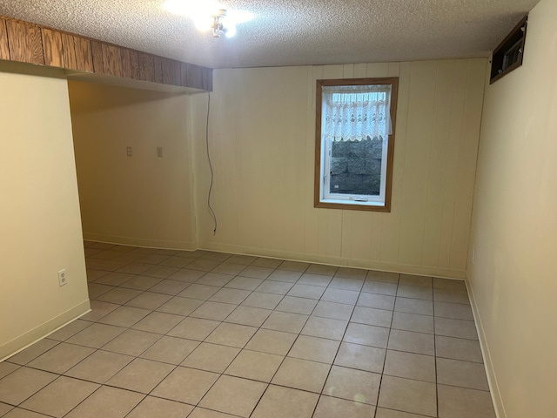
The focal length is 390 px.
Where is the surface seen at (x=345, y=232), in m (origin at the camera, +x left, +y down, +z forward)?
(-0.70, 0.25, 4.11)

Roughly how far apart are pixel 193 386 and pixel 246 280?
1.60m

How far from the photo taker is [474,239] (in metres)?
3.33

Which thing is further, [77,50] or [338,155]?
[338,155]

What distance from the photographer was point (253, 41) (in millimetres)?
2785

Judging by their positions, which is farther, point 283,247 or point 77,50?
point 283,247

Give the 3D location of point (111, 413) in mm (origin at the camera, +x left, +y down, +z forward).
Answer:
(857, 1050, 2023)

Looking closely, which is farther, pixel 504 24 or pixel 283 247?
pixel 283 247

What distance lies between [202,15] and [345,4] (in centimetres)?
75

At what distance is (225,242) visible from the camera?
15.1 ft

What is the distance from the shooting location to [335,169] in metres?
4.16

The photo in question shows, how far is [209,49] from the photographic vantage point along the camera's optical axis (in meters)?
3.05

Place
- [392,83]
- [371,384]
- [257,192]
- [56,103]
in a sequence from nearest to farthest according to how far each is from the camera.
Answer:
[371,384], [56,103], [392,83], [257,192]

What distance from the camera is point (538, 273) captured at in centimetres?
155

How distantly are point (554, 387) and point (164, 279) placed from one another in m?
3.25

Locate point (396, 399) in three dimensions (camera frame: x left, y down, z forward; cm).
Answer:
(-64, 103, 213)

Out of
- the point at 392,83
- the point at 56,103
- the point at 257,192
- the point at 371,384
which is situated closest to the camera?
the point at 371,384

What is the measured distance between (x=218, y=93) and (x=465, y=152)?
2.55 metres

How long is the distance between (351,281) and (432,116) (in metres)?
1.72

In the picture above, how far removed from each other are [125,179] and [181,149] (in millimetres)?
863

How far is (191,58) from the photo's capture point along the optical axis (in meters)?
3.50

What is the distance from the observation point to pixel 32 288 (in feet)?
8.73

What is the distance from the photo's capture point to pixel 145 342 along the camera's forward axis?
106 inches
